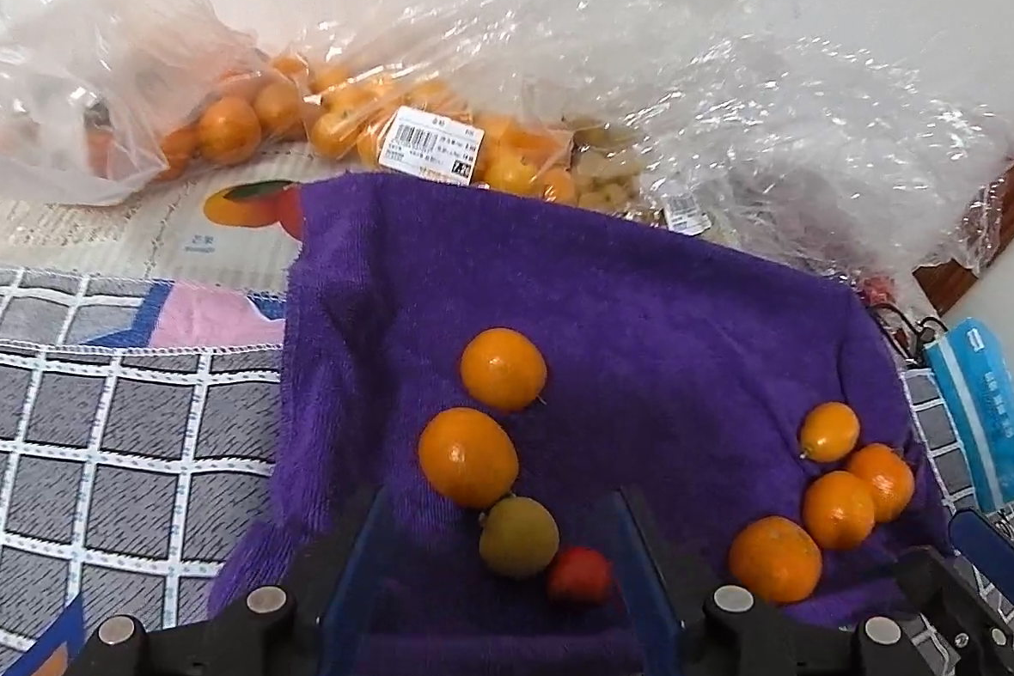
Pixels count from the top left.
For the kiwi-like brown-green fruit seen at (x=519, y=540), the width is 2.6 centimetres.
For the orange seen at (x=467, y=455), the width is 3.6 centimetres.
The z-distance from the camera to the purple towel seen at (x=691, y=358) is 27.1 centimetres.
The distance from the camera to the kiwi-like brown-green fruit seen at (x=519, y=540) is 16.8 centimetres.
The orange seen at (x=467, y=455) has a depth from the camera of 17.4 centimetres.
